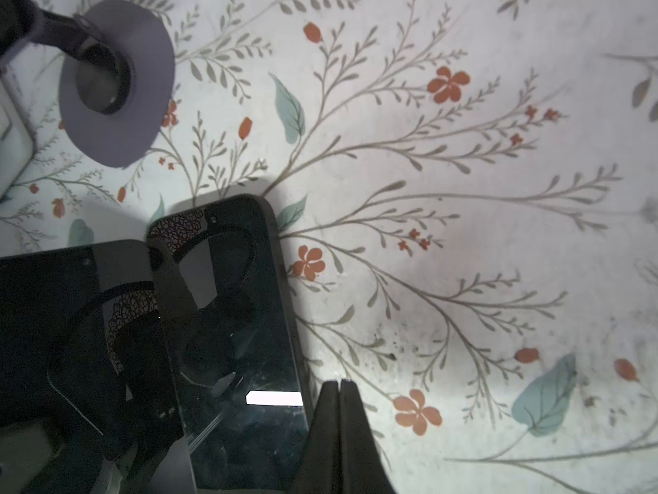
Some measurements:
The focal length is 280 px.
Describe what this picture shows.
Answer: Two dark, flat devices with glossy screens lie side by side on a pale surface with a floral pattern, near a round greyish-purple disc with a black piece on it.
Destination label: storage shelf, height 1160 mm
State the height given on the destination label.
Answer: The label gives a height of 1160 mm.
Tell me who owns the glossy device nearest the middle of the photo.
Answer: The photo can't show who owns it.
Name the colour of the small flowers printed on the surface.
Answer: The small flowers are orange-red.
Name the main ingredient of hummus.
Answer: Chickpeas.
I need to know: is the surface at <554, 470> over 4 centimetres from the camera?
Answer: yes
